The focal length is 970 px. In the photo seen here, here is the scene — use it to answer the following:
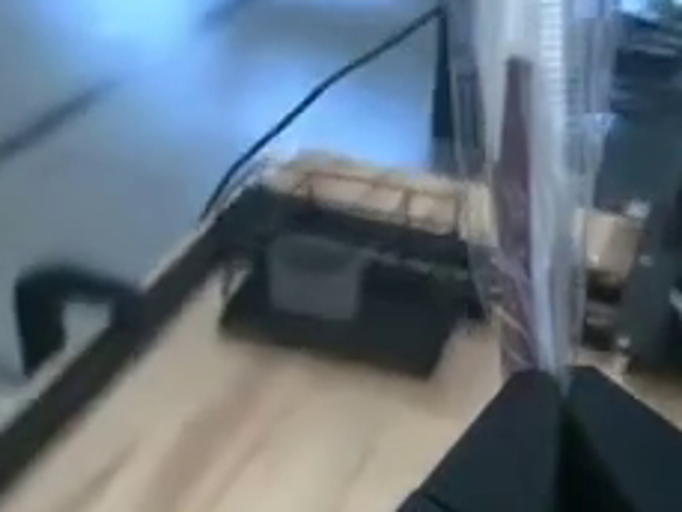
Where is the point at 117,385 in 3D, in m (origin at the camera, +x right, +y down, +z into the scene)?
(-0.139, 0.082, 0.643)

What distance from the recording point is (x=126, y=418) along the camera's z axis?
62.0 cm

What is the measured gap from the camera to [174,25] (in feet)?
11.322

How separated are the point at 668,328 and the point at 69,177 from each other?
2.136 m

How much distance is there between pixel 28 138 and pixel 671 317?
2362 millimetres

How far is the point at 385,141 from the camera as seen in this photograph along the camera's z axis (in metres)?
2.767

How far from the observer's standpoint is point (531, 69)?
4.88 inches

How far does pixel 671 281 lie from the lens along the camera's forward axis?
674 millimetres

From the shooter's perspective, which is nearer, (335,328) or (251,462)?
(251,462)

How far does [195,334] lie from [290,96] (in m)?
2.379

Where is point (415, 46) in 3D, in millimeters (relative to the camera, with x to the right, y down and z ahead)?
(269, -736, 3361)

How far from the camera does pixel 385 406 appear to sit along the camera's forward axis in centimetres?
62.5

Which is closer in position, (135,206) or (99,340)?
(99,340)

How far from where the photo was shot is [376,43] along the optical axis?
3.370 meters

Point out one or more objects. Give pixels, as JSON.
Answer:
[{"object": "clear-wrapped toothbrush", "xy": [528, 43]}]

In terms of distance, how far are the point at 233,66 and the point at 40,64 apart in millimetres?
586

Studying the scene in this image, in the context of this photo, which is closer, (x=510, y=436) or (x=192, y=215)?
(x=510, y=436)

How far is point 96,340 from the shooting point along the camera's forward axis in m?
0.659
